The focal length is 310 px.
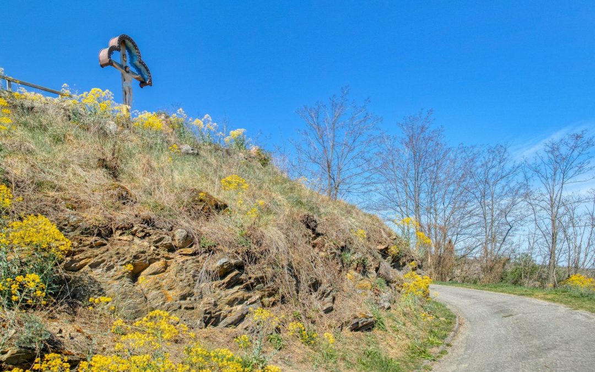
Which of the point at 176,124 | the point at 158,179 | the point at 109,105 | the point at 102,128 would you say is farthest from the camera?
the point at 176,124

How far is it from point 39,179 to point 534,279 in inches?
988

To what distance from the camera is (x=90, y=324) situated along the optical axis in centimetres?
362

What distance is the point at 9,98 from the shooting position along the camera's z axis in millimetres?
7863

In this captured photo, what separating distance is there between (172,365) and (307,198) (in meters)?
6.75

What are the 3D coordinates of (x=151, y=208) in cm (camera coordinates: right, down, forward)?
(-253, 38, 539)

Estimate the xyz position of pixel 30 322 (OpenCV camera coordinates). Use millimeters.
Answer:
(-2516, 1283, 2943)

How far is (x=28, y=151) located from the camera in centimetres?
571

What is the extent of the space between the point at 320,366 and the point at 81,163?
18.7 ft

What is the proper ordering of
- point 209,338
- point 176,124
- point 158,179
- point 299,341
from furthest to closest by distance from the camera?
point 176,124 > point 158,179 > point 299,341 > point 209,338

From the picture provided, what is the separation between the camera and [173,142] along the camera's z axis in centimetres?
980

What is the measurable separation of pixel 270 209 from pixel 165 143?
4.22 metres

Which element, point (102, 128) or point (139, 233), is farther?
point (102, 128)

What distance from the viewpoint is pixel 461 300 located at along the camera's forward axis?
1230 centimetres

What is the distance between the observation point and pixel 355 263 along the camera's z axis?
7.84 meters

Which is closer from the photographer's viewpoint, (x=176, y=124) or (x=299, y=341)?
(x=299, y=341)

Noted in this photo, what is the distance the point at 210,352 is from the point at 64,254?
2231mm

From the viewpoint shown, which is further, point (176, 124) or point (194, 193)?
point (176, 124)

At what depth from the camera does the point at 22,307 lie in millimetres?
3285

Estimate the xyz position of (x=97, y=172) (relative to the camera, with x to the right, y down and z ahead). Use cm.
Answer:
(-375, -25, 587)

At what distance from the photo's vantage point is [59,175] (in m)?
5.31

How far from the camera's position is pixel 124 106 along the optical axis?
9812 millimetres

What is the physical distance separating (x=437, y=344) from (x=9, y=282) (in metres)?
7.54
